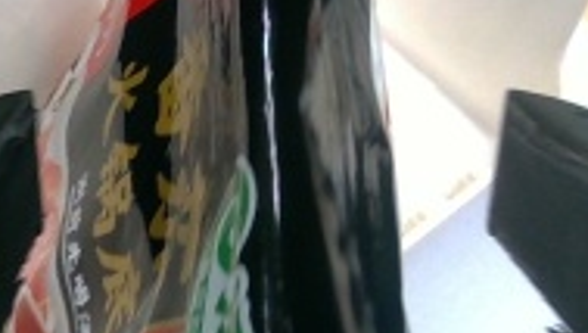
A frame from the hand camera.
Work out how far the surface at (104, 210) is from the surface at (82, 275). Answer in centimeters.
1.8cm
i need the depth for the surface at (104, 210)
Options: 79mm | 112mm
112mm
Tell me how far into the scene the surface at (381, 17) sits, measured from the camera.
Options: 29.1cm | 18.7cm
29.1cm
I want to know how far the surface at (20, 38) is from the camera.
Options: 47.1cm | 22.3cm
22.3cm
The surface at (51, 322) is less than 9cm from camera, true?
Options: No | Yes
No
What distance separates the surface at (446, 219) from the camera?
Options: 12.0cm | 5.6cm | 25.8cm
25.8cm
